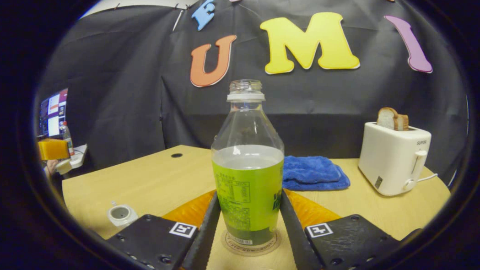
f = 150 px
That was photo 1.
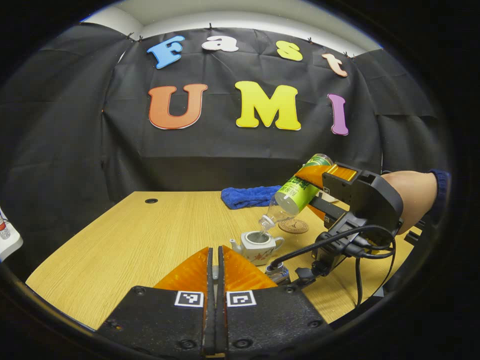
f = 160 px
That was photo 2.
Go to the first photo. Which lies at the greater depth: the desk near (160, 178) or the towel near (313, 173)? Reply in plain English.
Farther: the desk

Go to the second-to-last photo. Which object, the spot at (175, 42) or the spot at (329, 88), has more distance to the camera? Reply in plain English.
The spot at (175, 42) is deeper.

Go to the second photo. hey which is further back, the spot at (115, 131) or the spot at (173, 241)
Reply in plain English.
The more distant is the spot at (115, 131).

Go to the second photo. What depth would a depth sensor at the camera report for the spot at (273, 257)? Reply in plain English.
Somewhere near 28.5 centimetres.

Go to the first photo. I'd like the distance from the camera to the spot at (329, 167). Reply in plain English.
The camera is 33.2 centimetres from the spot at (329, 167).

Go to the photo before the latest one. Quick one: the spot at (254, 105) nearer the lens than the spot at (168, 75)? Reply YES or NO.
YES

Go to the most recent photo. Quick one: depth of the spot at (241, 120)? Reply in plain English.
That's 72.3 centimetres.

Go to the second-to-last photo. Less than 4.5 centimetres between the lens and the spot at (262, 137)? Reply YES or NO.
NO

